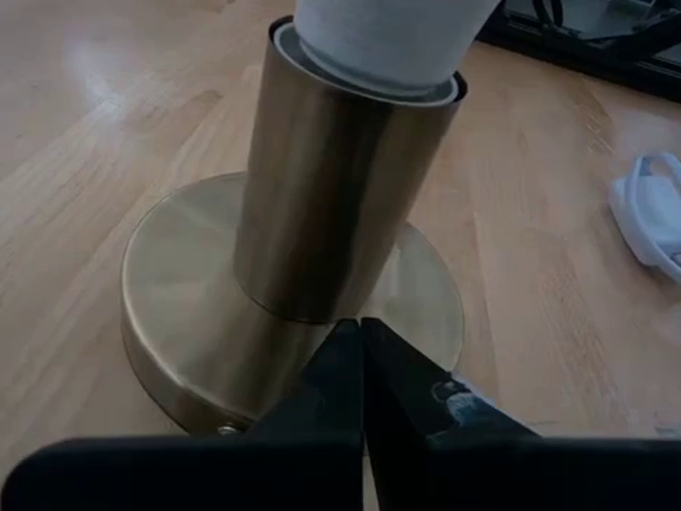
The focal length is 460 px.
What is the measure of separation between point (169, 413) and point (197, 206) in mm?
59

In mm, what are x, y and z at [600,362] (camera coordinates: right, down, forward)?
(91, 38, 165)

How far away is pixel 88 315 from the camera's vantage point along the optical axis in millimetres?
122

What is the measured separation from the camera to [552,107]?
34.1 cm

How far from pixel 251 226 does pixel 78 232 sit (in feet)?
0.248

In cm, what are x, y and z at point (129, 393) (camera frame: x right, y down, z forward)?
(-5.3, 3.4, 11.1)

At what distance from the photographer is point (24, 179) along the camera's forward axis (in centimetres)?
15.2

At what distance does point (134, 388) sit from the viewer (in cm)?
11.2

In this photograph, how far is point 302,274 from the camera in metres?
0.099

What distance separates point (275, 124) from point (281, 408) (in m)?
0.049

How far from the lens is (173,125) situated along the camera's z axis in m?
0.198

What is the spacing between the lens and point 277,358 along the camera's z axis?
4.13 inches

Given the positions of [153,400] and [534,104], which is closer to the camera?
[153,400]

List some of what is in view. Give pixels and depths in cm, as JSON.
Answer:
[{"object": "round brass base disc", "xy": [179, 284], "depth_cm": 11.3}]

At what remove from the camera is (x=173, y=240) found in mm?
123

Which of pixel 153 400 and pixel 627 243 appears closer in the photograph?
pixel 153 400

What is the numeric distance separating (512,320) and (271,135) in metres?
0.120

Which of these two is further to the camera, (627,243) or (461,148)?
(461,148)
